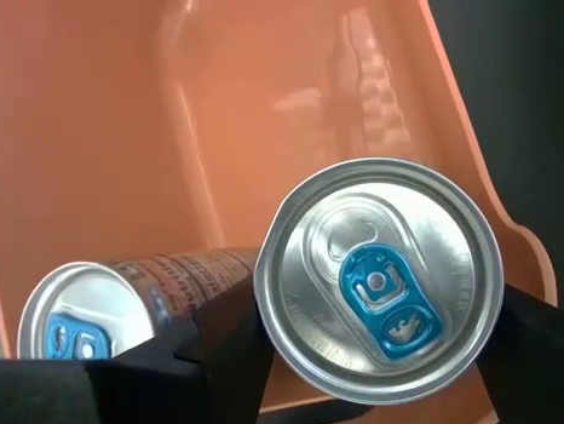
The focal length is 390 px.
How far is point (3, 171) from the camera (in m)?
0.162
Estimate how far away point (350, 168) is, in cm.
8.7
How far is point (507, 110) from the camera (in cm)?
21.3
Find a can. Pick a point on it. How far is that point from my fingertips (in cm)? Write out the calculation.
Where the fingertips would meet: pixel (373, 290), depth ~ 11.0 cm
Can: pixel (379, 280), depth ~ 8.3 cm
Forward = object depth - fingertip depth = 8.3 - 11.0 = -2.7 cm
Right of the fingertips ~ -0.1 cm
Down from the fingertips ~ -0.7 cm
Total distance = sqrt(forward**2 + right**2 + down**2) = sqrt((-2.7)**2 + (-0.1)**2 + (-0.7)**2) = 2.8 cm
